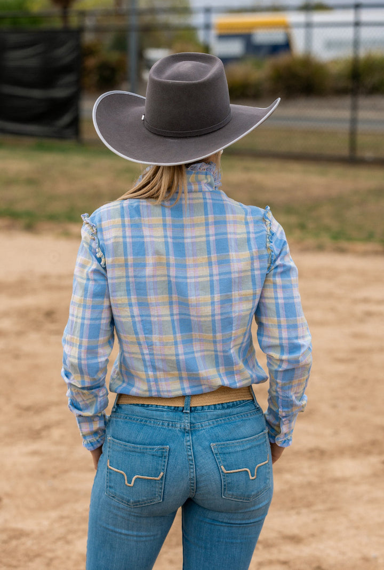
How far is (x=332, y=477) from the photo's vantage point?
3436mm

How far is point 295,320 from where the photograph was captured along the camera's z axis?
166 centimetres

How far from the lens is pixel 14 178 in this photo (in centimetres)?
1111

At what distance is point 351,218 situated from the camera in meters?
8.88

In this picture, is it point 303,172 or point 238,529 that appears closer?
point 238,529

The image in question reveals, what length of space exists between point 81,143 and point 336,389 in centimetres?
1144

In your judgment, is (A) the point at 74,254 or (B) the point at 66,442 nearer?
(B) the point at 66,442

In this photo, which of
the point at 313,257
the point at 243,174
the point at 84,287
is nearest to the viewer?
the point at 84,287

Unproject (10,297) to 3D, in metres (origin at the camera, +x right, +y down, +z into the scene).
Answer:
(-1.62, 0.11, 6.14)

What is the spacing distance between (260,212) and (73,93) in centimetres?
1333

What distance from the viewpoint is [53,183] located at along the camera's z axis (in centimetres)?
1078

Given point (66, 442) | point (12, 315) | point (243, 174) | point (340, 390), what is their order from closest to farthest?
point (66, 442), point (340, 390), point (12, 315), point (243, 174)

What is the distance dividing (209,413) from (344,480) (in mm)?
2052

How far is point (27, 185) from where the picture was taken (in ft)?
35.1

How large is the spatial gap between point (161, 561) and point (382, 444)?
1.52 metres

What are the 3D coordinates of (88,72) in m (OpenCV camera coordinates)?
(-2.49, -5.12, 16.52)

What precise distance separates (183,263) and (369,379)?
10.9 ft

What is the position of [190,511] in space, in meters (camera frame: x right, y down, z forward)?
(0.00, 0.56, 1.68)

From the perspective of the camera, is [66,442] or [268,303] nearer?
[268,303]

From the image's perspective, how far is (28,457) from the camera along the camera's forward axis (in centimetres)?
357

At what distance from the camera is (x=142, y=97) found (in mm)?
1877

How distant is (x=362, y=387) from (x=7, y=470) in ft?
7.56

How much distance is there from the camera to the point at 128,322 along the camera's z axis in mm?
1615
